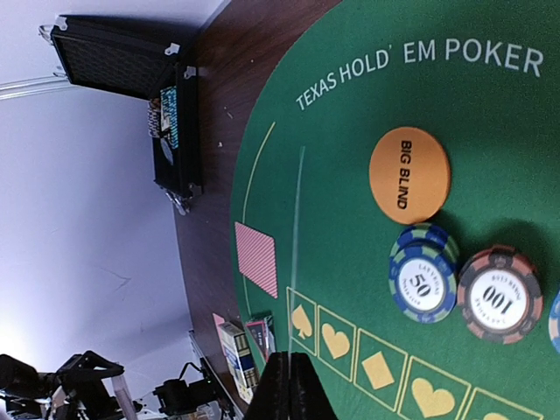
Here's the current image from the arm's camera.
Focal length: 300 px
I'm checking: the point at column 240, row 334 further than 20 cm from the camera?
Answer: Yes.
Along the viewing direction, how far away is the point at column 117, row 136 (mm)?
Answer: About 636 mm.
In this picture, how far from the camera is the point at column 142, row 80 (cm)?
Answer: About 51.2 cm.
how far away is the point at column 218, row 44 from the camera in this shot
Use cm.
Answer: About 33.3 cm.
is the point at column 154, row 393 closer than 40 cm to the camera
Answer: No.
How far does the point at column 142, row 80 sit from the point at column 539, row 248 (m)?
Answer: About 0.634 m.
